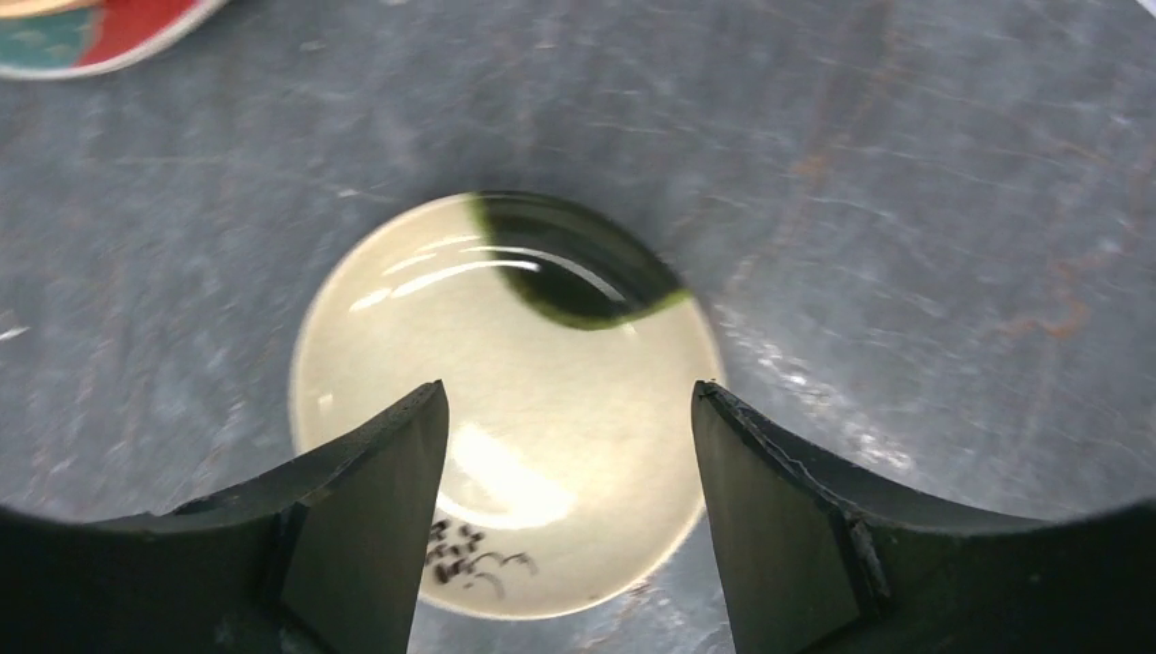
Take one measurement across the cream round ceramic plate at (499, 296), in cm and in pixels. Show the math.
Physical size ≈ 15.1 cm
Edge pixels: (375, 232), (657, 564)
Size in the image = sqrt((657 - 375)^2 + (564 - 232)^2) = 436 px
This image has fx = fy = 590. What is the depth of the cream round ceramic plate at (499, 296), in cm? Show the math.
Depth = focal length * physical size / size in the image = 590 * 15.1 / 436 = 20.4 cm
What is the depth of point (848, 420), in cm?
20.8
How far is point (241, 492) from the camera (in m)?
0.082
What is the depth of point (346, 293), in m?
0.206
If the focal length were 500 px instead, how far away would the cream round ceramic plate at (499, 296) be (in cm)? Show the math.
Depth = focal length * physical size / size in the image = 500 * 15.1 / 436 = 17.3 cm
